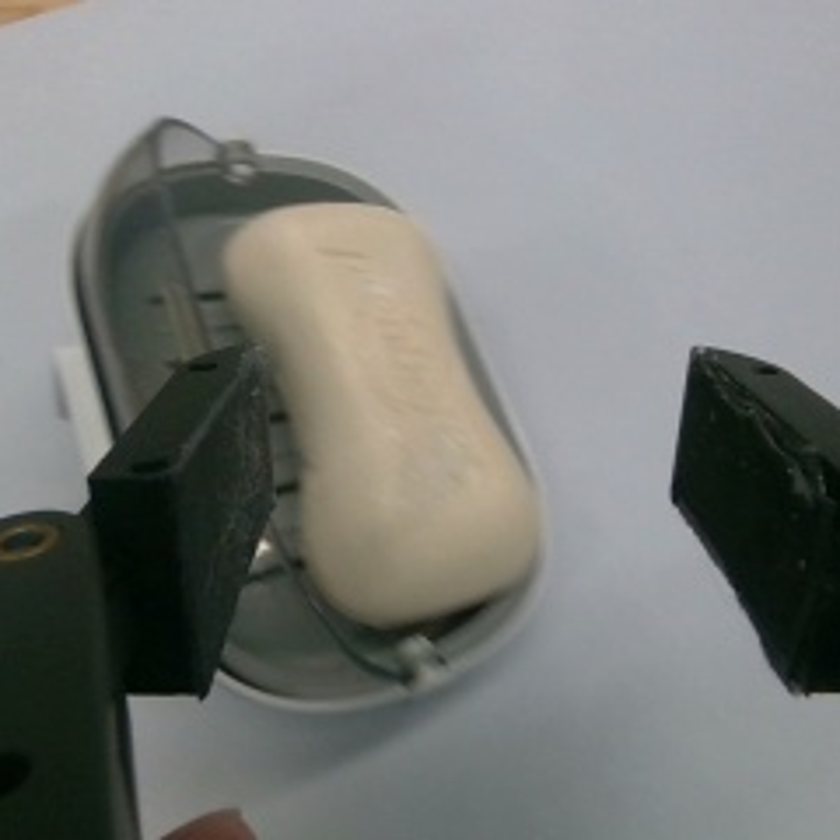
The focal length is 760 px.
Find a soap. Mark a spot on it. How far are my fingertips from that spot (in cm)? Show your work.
Where the fingertips would meet: at (460, 387), depth ≈ 10.8 cm
Soap: at (418, 509), depth ≈ 14.4 cm
Ahead = object depth - fingertip depth = 14.4 - 10.8 = 3.6 cm
Right of the fingertips ≈ -0.6 cm
Down from the fingertips ≈ 2.1 cm
Straight-line distance = √(ahead² + right² + down²) = √(3.6² + (-0.6)² + 2.1²) = 4.2 cm
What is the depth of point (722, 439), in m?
0.097
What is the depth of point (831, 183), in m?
0.237
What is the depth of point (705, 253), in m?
0.226
